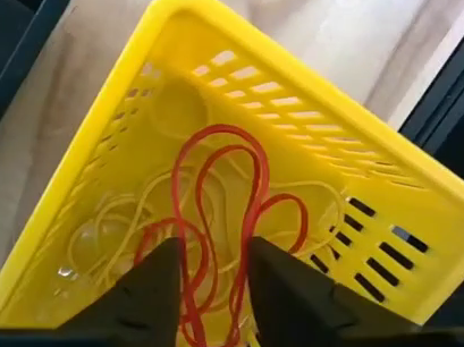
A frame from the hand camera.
In the eye-in-hand camera, how far vertically is the yellow basket at (293, 103) from the gripper's approach line in centimetres?
Answer: up 4.3
Does reaching the yellow basket at (293, 103) mean moving the hand left or right?
Answer: right
